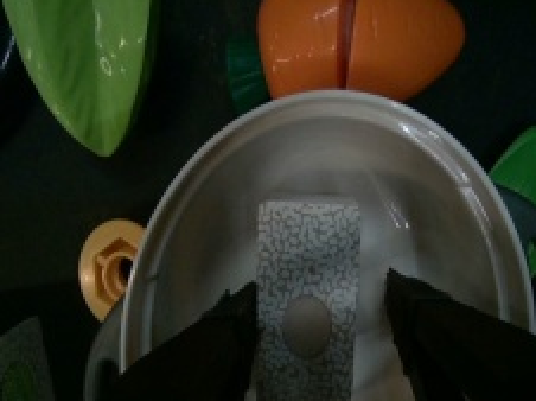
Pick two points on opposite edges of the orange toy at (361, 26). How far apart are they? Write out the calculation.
True span ≈ 6.4 cm
Edge pixels: (259, 22), (461, 30)
Span in the image = sqrt((461 - 259)^2 + (30 - 22)^2) = 202 px
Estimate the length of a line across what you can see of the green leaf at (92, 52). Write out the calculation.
True span ≈ 3.9 cm
Edge pixels: (20, 52), (152, 52)
Span in the image = 152 - 20 = 132 px
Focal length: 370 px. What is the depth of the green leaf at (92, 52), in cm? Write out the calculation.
Depth = focal length * true span / span in the image = 370 * 3.9 / 132 = 10.9 cm
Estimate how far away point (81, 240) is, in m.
0.153
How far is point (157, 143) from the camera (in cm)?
14.8
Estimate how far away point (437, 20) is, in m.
0.113
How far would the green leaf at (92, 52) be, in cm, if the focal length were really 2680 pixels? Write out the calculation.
Depth = focal length * true span / span in the image = 2680 * 3.9 / 132 = 79.2 cm
